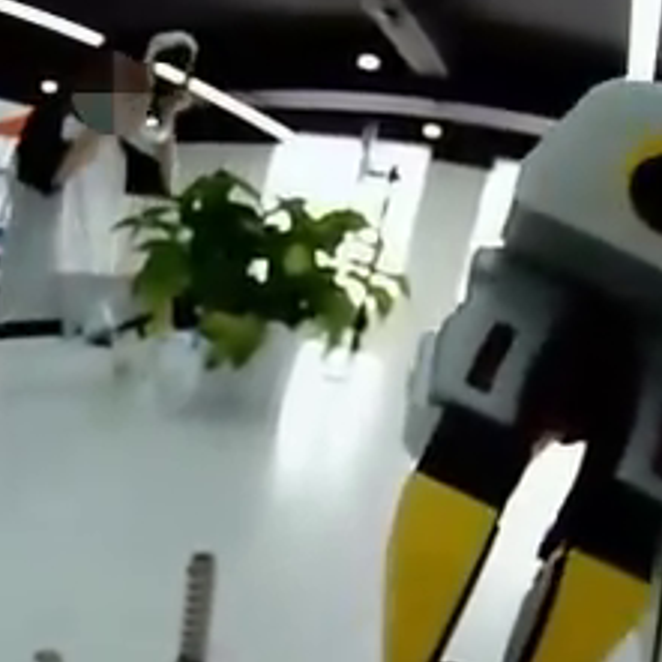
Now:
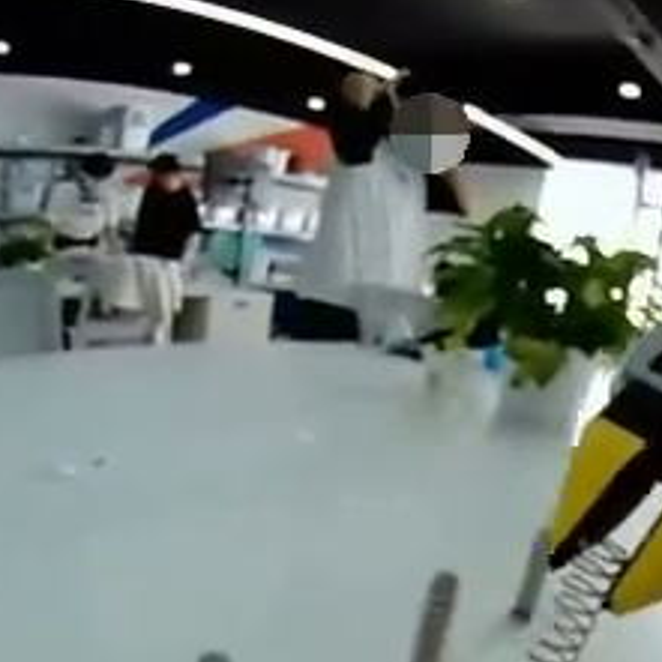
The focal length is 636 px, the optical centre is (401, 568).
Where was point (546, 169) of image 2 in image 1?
[276, 144]
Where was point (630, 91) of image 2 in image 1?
[369, 63]
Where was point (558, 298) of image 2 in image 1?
[260, 268]
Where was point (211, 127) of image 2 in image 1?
out of view
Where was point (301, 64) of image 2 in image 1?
[39, 45]
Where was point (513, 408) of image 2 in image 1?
[211, 392]
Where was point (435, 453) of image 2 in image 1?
[114, 456]
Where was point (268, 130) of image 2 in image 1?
out of view
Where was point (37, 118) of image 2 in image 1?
out of view
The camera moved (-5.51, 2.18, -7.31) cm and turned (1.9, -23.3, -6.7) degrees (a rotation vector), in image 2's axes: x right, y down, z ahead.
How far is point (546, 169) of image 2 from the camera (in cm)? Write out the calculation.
Same point in image 1: (276, 144)
Lens distortion: too large to triangulate
Depth by eye ≈ 486.0 cm
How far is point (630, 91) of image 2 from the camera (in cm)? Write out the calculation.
Same point in image 1: (369, 63)
Lens distortion: too large to triangulate
Depth by eye ≈ 365.4 cm
